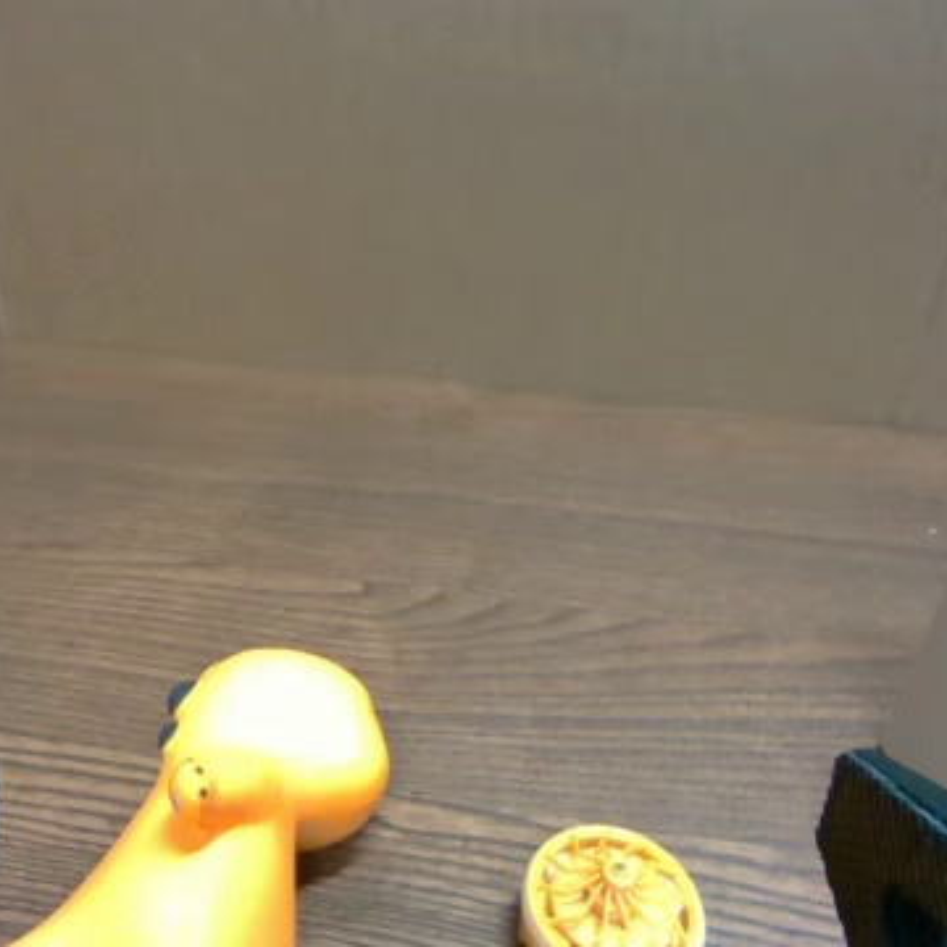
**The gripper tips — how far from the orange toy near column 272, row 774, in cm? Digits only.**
14.8

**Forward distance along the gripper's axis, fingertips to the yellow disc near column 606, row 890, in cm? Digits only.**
9.8

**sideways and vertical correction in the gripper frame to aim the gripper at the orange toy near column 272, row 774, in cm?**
3.8 to the left / 10.2 down

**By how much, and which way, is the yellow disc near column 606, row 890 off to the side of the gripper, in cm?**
5.6 to the right

